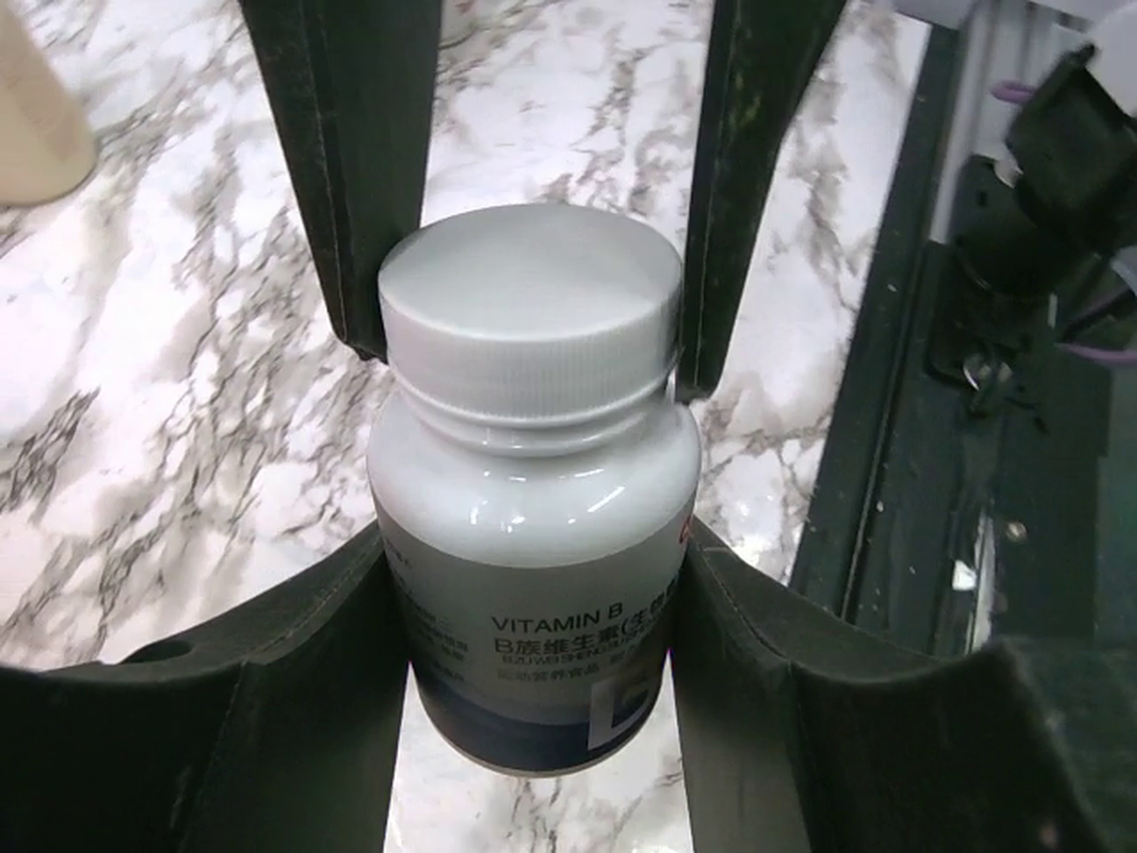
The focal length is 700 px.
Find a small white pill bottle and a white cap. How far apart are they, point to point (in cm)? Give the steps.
Small white pill bottle: pixel (535, 452), depth: about 8.0 cm
White cap: pixel (530, 315), depth: about 7.5 cm
Offset in the image plane: about 1.5 cm
Depth offset = 8.0 - 7.5 = 0.5 cm
Straight-line distance = sqrt(offset in the image plane^2 + depth offset^2) = sqrt(1.5^2 + 0.5^2) = 1.6 cm
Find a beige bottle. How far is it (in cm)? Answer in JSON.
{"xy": [45, 132], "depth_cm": 38.5}
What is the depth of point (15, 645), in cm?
31.1
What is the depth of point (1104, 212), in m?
0.34
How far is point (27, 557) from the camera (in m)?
0.33
